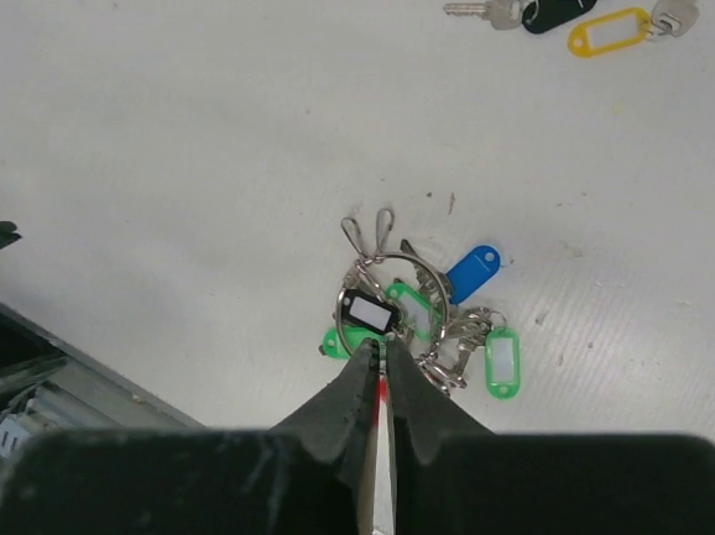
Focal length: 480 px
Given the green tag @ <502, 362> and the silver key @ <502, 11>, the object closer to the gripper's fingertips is the green tag.
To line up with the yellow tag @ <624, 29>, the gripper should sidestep right.
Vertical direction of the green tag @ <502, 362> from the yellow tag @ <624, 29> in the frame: down
